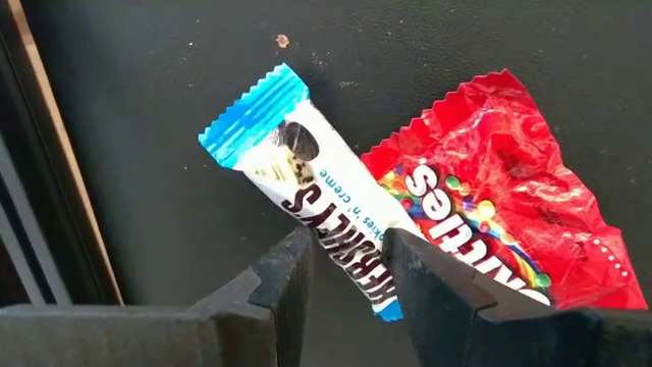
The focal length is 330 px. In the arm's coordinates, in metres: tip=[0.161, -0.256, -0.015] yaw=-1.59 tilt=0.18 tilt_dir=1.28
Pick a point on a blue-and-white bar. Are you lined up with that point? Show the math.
Blue-and-white bar: at (305, 194)
Where the gripper would land: (358, 243)
Offset right in the image ~ -0.015 m
Offset up in the image ~ 0.020 m
Image right, in the arm's axes = (cos(yaw), sin(yaw)) = (cos(-1.59), sin(-1.59)) = (-0.019, -1.000)
Image up, in the arm's axes = (-sin(yaw), cos(yaw)) = (1.000, -0.019)
Move = offset right * image right + offset up * image up = -0.015 * (-0.019, -1.000) + 0.020 * (1.000, -0.019) = (0.020, 0.015) m
Goal = tip + move = (0.161, -0.256) + (0.020, 0.015) = (0.181, -0.241) m
Length of the move = sqrt(0.020**2 + 0.015**2) = 0.025 m
Lined up (within 0.02 m)? 0.025 >= 0.02, so no
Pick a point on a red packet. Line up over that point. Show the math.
Red packet: at (489, 194)
Where the gripper would land: (358, 243)
Offset right in the image ~ 0.037 m
Offset up in the image ~ 0.021 m
Image right, in the arm's axes = (cos(yaw), sin(yaw)) = (cos(-1.59), sin(-1.59)) = (-0.019, -1.000)
Image up, in the arm's axes = (-sin(yaw), cos(yaw)) = (1.000, -0.019)
Move = offset right * image right + offset up * image up = 0.037 * (-0.019, -1.000) + 0.021 * (1.000, -0.019) = (0.020, -0.037) m
Goal = tip + move = (0.161, -0.256) + (0.020, -0.037) = (0.181, -0.293) m
Length of the move = sqrt(0.020**2 + (-0.037)**2) = 0.042 m
Lined up already (within 0.02 m)? 0.042 >= 0.02, so no
